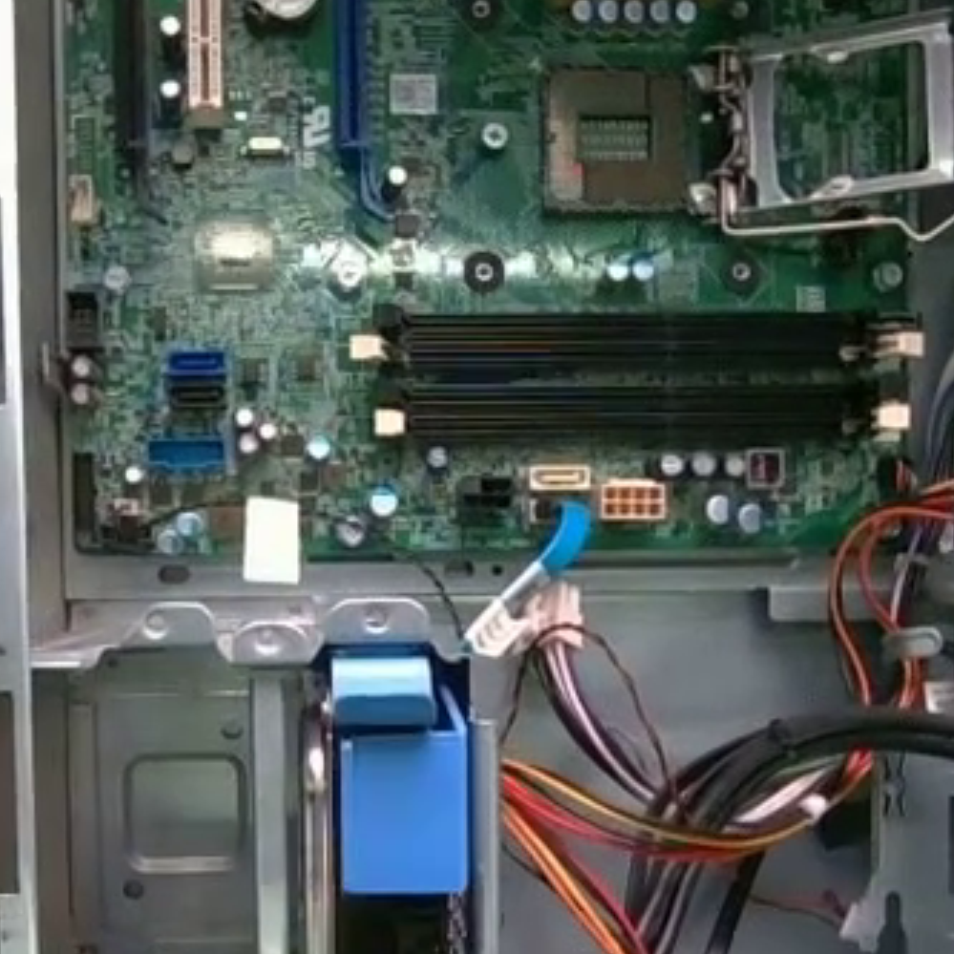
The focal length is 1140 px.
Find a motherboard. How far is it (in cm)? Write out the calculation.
Position in the image: (408, 279)
Edge pixels: (67, 240), (906, 240)
Apparent span = 906 − 67 = 839 px
Physical span ≈ 24.2 cm
Depth = focal length × physical span ÷ apparent span = 1140 × 24.2 ÷ 839 = 32.9 cm
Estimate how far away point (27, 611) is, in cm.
17.7
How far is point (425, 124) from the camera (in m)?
0.322
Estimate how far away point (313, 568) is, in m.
0.327
